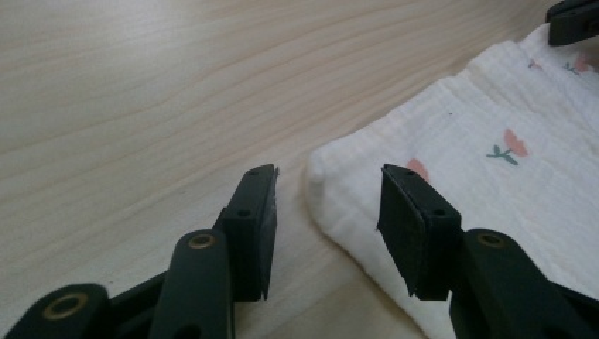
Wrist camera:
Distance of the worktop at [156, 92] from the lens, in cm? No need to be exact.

13 cm

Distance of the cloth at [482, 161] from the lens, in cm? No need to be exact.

16 cm

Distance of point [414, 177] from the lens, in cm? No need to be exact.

9 cm

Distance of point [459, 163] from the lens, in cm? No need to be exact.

16 cm

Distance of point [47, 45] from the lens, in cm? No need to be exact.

13 cm

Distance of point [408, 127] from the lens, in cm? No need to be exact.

16 cm

